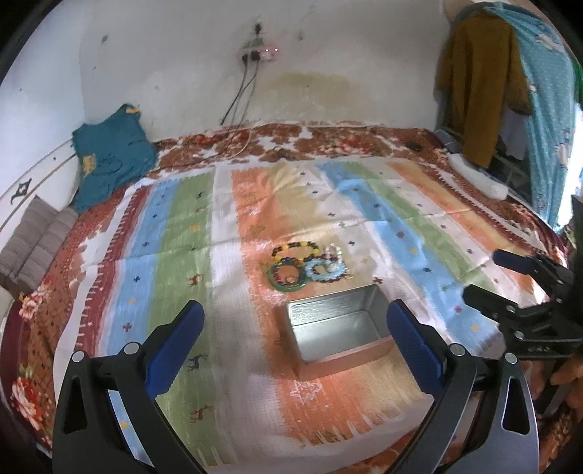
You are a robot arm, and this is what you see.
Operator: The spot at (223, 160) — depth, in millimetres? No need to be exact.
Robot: 798
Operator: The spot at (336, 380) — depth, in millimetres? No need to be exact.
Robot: 254
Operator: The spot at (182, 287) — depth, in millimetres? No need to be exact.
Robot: 361
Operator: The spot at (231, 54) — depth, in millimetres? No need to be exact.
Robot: 736
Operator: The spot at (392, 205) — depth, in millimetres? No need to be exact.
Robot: 617
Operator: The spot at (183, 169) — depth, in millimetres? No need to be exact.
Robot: 747
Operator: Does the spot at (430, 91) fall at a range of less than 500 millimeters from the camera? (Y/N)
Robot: N
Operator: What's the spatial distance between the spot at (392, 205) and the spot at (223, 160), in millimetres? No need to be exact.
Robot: 628
